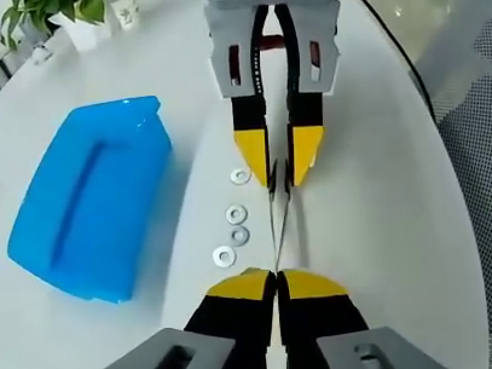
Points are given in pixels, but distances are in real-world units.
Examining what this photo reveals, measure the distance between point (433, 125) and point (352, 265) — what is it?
0.548ft

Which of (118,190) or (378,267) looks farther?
(118,190)

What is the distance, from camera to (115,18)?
0.446 meters

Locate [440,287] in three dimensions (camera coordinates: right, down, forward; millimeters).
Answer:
(131, 77, 130)

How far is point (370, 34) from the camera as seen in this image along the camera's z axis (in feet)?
1.000

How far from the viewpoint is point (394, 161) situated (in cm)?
18.9

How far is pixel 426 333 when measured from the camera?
0.117 m

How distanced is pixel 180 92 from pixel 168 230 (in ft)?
0.567

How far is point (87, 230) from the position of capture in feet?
0.659

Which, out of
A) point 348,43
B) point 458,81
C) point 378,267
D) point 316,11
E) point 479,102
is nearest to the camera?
point 316,11

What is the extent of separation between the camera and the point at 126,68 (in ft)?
1.161

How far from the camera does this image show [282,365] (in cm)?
12.9

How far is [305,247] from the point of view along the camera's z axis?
0.168 meters

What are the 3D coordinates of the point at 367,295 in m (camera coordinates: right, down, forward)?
(0.076, 0.075, 0.142)

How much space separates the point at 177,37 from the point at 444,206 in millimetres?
450

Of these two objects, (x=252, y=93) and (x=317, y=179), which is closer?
(x=252, y=93)

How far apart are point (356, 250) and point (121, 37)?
584 millimetres
